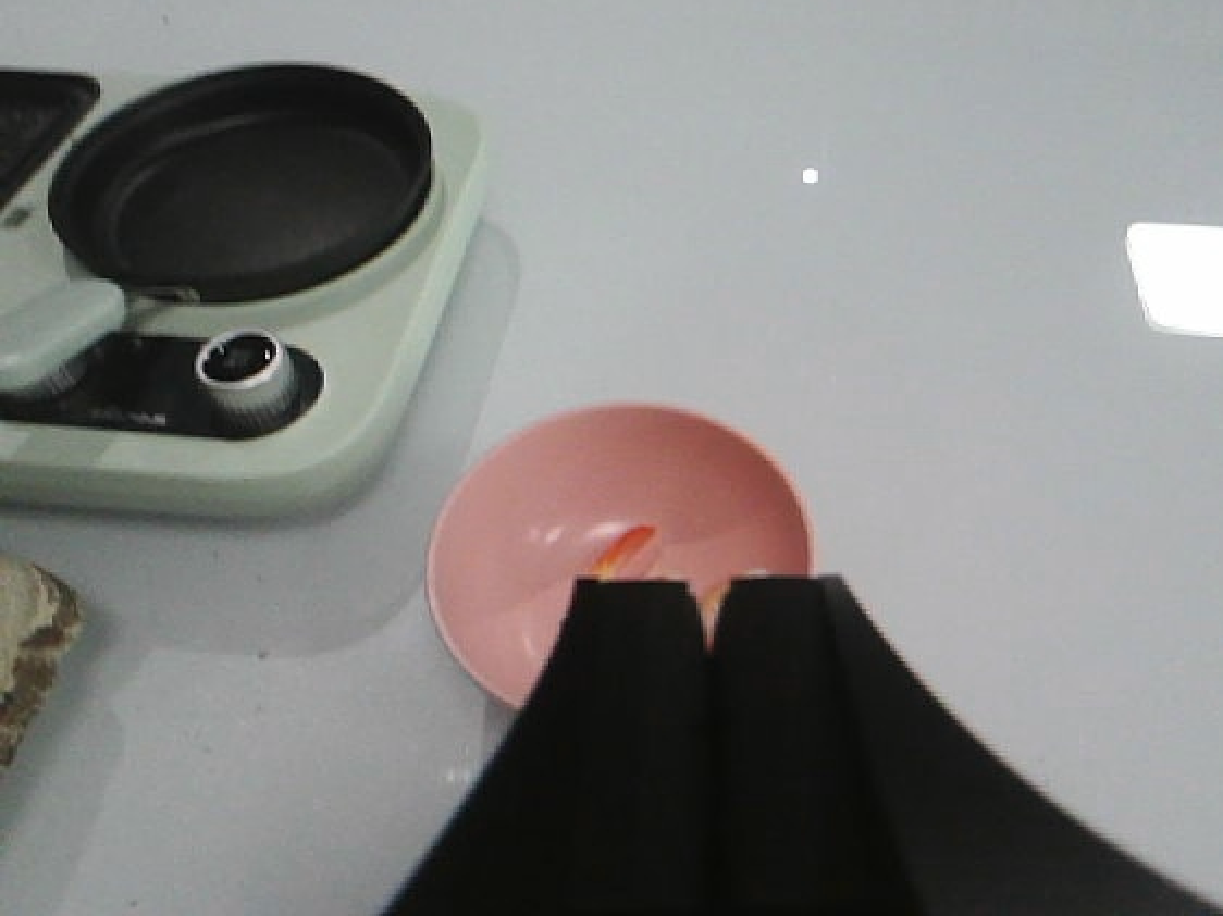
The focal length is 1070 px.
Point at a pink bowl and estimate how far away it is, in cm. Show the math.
Position in the image: (593, 475)
Edge pixels: (432, 608), (766, 455)
Apparent span = √((766 − 432)² + (608 − 455)²) = 367 px
True span ≈ 13.2 cm
Distance = focal length × true span / apparent span = 1070 × 13.2 / 367 = 38.5 cm
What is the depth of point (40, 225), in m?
0.490
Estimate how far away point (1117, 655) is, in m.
0.415
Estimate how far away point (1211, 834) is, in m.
0.370
